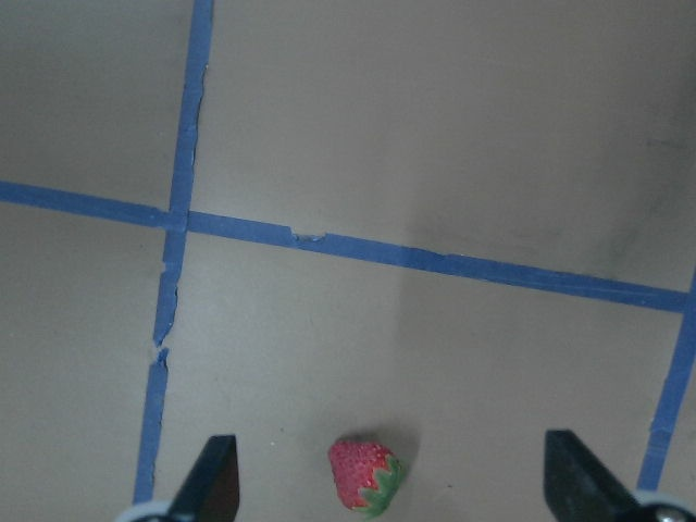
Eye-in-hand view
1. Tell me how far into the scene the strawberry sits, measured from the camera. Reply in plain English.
Somewhere near 22.4 centimetres.
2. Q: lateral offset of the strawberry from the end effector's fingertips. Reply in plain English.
Roughly 0.5 centimetres left.
